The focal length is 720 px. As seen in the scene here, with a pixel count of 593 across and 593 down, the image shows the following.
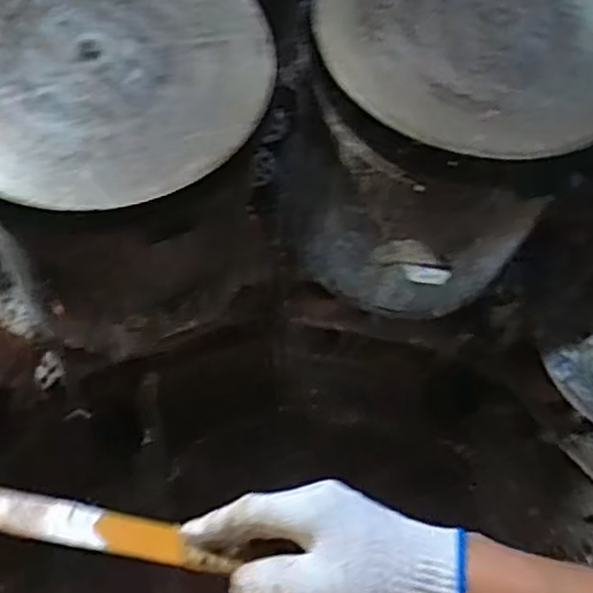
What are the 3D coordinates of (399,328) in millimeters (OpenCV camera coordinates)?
(172, 56, 1230)

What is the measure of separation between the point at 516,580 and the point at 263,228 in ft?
2.764

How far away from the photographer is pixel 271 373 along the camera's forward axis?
3.989 feet

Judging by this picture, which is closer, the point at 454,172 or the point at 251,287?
the point at 454,172

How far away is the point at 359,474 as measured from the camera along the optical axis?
1411mm

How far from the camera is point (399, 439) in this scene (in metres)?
1.349

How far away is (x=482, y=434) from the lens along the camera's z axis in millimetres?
1249

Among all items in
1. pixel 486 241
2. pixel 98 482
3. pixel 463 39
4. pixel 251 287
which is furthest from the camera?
pixel 98 482

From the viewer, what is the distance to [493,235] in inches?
32.92

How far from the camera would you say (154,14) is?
2.314 ft

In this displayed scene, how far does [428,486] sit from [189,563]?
40.44 inches

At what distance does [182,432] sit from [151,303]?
0.478m

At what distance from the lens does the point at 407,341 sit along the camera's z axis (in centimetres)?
123.3

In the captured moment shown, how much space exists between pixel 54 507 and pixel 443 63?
0.545 meters

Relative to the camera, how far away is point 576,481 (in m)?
1.161

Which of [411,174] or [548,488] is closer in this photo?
[411,174]

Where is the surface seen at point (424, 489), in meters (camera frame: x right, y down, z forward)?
(0.244, 0.369, 1.371)

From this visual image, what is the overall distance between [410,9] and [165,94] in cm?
25.6

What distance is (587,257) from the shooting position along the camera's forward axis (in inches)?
35.52

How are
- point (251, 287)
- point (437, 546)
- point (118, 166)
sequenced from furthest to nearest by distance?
point (251, 287) > point (118, 166) > point (437, 546)

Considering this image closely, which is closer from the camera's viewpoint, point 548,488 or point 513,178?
point 513,178

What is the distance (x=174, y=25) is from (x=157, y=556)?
0.511m

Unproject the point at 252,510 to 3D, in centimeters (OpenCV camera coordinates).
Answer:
(-2.5, 12.4, 40.6)
